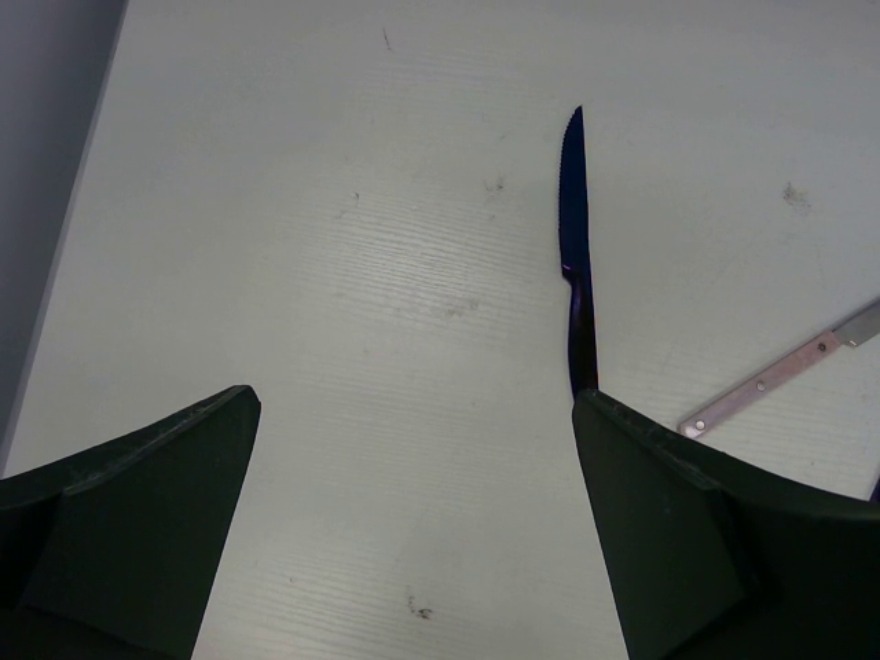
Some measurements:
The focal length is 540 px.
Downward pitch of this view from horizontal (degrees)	82 deg
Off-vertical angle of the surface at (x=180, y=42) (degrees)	90 deg
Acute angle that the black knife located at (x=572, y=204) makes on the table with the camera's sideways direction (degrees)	89 deg
